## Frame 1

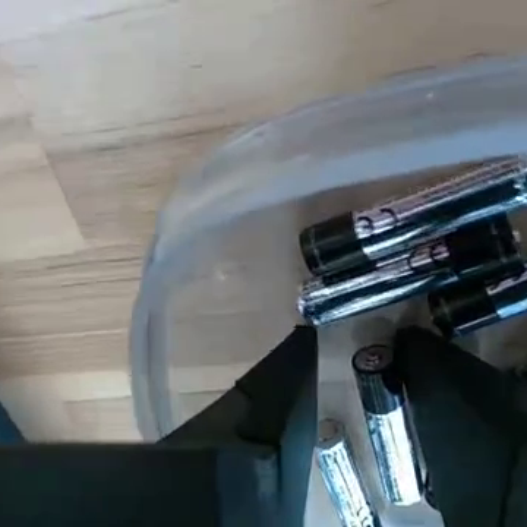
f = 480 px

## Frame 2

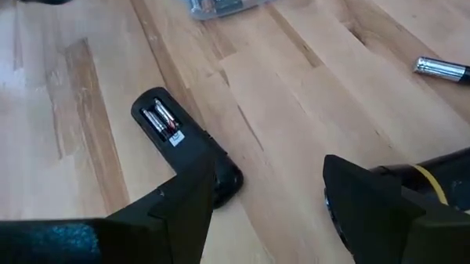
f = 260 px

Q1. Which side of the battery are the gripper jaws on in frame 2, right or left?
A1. left

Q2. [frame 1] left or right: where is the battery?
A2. right

